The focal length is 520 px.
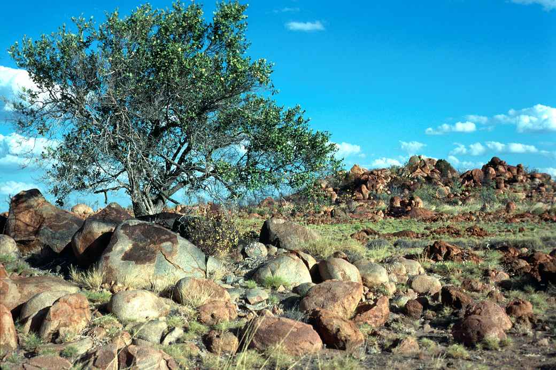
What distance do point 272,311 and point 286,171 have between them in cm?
589

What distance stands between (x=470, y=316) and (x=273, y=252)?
6280 millimetres

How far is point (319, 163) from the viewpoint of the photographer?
14.5 m

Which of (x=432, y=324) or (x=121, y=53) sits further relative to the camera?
(x=121, y=53)

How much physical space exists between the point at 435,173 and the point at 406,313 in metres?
34.0

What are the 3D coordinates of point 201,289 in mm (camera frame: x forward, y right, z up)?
(9039, -1324, -1808)

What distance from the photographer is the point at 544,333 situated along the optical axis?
8.41 metres

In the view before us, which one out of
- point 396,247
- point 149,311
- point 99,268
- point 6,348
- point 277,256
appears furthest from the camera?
point 396,247

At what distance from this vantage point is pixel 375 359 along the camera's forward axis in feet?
23.7

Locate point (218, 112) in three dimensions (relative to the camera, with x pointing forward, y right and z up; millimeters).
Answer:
(14359, -1634, 1993)

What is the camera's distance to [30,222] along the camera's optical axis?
13539 millimetres

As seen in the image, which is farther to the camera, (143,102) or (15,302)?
(143,102)

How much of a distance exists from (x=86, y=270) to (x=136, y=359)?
5.49 m

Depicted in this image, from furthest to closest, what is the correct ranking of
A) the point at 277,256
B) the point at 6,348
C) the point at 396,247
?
1. the point at 396,247
2. the point at 277,256
3. the point at 6,348

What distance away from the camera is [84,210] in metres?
24.2

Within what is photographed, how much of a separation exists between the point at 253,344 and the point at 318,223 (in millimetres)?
17537

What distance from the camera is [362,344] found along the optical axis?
7633mm

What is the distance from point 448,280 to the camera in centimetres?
1196

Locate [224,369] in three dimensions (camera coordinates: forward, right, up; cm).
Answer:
(583, -59, -206)

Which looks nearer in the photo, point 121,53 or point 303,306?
point 303,306

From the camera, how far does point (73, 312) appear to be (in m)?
7.58

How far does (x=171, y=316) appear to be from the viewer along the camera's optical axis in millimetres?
8367

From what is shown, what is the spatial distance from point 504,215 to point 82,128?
71.0 feet
